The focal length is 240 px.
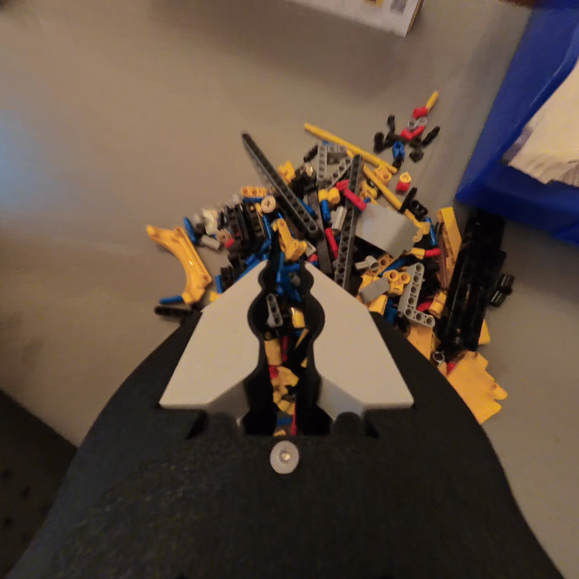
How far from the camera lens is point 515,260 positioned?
18.1 centimetres

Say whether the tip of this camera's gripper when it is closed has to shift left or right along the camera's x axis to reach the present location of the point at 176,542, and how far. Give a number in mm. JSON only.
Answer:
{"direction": "left", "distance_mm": 17}

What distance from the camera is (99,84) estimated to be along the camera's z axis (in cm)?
24.1

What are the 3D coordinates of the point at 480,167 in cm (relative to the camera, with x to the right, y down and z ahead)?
(11.5, -7.3, 14.6)

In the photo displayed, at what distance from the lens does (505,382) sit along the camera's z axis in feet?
0.566

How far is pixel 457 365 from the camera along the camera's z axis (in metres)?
0.165

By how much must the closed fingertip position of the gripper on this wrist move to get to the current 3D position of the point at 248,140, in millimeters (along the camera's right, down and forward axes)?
(-34, -111, 53)

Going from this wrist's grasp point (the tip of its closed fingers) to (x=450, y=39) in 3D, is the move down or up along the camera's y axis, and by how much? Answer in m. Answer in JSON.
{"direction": "up", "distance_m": 0.199}

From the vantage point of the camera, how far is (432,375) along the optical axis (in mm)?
70

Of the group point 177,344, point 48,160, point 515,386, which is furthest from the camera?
point 48,160

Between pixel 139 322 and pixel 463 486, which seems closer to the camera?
pixel 463 486

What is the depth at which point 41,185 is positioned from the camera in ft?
0.769

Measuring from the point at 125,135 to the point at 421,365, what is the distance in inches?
11.92

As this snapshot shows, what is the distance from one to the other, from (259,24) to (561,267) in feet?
1.083

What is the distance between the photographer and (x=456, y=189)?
0.632 ft

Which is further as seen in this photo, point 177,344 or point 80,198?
point 80,198

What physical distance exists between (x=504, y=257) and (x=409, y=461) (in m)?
0.191

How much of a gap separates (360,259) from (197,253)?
0.136m

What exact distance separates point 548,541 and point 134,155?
43.2 cm

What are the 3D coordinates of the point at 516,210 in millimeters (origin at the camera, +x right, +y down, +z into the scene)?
(142, -49, 152)

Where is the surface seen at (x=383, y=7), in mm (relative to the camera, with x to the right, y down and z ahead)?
(79, -237, 204)

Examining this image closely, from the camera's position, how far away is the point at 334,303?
3.90 inches

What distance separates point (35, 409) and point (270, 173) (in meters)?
0.282

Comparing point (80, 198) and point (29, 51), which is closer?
point (80, 198)

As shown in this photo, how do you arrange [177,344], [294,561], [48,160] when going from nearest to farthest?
1. [294,561]
2. [177,344]
3. [48,160]

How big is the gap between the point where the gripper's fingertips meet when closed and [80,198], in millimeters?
221

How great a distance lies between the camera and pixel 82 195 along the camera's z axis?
0.228 meters
